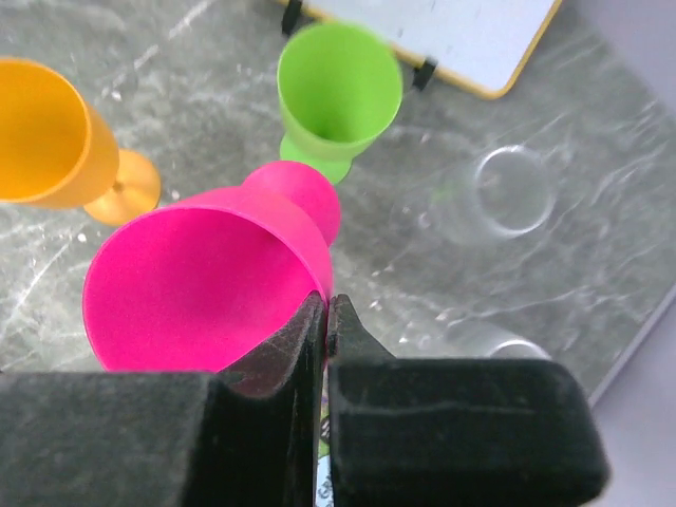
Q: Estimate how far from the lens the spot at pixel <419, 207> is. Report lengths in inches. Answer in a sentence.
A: The camera sees the spot at pixel <419, 207> at a depth of 17.6 in.
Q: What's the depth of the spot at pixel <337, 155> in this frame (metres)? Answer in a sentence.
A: The spot at pixel <337, 155> has a depth from the camera of 0.298 m.
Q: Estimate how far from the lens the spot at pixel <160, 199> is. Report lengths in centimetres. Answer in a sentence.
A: The spot at pixel <160, 199> sits 40.3 cm from the camera.
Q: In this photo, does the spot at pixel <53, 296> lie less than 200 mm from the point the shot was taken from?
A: No
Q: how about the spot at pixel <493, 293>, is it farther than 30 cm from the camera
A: Yes
